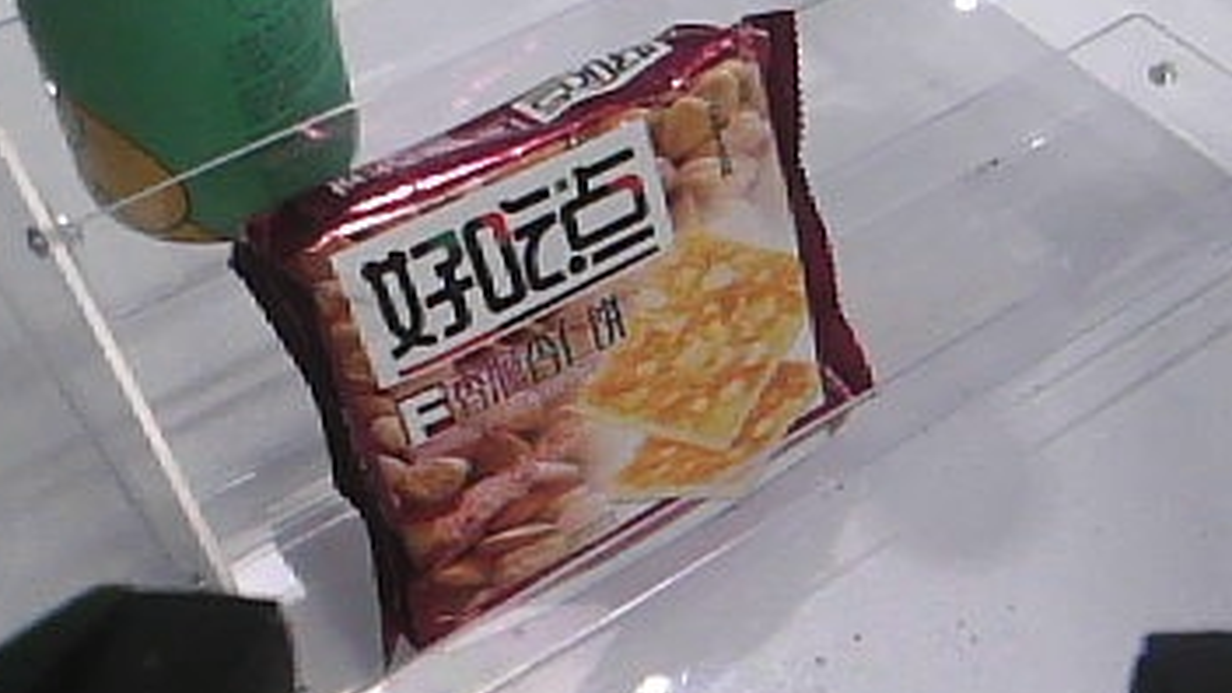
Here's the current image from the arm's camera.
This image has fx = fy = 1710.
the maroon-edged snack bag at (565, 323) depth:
0.401 m
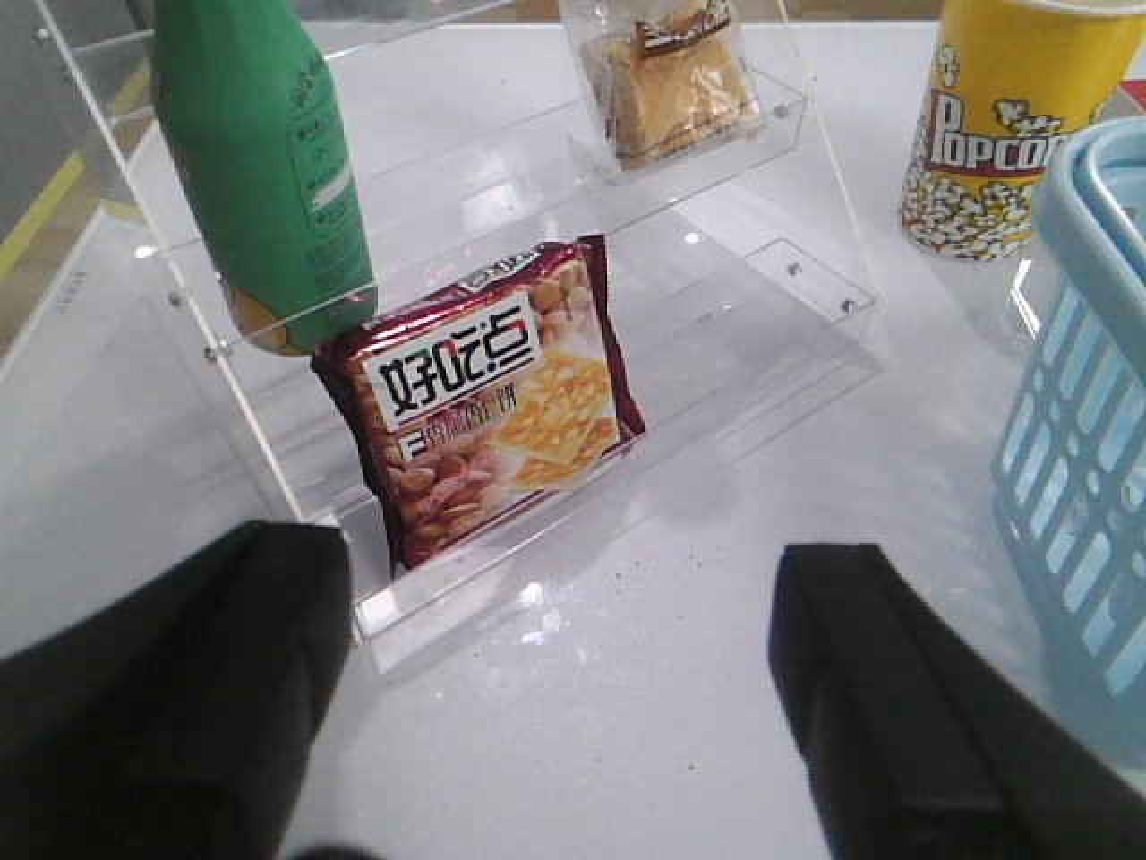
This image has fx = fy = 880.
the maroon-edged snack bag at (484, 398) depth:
0.393 m
